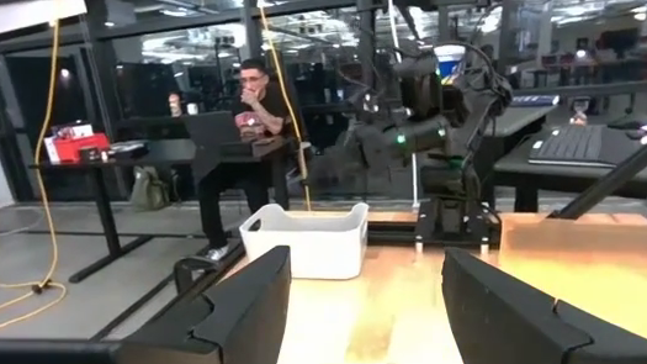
Out of the point at (386, 88) and the point at (100, 296), the one further from the camera is the point at (100, 296).
Of the point at (293, 121) and the point at (334, 226), the camera is farther from the point at (293, 121).
Depth-wise, of the point at (494, 128) and the point at (259, 27), the nearer is the point at (494, 128).
The point at (205, 100) appears at a camera distance of 384 cm.
The estimated distance from the point at (205, 100) to the point at (494, 128) is 334 cm.
The point at (100, 296) lies at a distance from the point at (259, 27) of about 242 cm.
